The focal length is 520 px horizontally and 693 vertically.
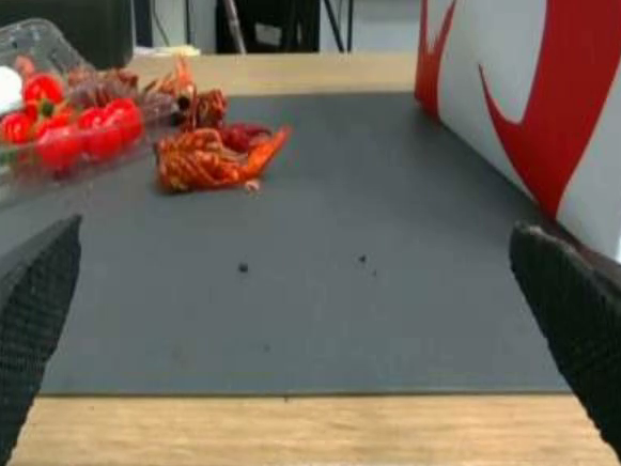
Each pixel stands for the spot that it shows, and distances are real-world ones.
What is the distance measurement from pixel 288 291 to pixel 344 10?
2529mm

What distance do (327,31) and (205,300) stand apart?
2.48 metres

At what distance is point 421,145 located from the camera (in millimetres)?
416

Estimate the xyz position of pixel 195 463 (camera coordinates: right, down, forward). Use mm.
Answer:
(-37, 55, 161)

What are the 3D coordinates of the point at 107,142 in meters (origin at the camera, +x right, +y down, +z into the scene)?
(-0.147, -0.049, 0.355)

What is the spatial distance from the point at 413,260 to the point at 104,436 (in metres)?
0.17

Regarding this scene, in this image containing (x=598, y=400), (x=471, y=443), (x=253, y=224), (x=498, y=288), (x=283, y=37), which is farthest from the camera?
(x=283, y=37)

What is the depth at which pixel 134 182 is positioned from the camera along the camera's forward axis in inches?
13.35

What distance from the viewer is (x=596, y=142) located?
0.874ft

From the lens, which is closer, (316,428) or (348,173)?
(316,428)

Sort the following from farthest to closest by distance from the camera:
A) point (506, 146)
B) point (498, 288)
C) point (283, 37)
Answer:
point (283, 37) > point (506, 146) > point (498, 288)

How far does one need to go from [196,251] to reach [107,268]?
0.150ft

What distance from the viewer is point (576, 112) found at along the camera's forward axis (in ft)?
0.92

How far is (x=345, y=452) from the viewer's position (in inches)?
6.68

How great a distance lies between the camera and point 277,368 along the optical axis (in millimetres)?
200

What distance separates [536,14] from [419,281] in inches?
5.73

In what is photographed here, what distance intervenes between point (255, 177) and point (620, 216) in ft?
0.66

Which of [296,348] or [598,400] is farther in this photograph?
[296,348]

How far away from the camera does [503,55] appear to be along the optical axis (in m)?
0.34

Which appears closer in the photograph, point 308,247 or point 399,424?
point 399,424

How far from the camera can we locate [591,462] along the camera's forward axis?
0.17 meters

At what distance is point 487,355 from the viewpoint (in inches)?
8.36

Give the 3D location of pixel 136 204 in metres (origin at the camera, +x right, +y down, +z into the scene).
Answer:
(-0.110, -0.013, 0.312)
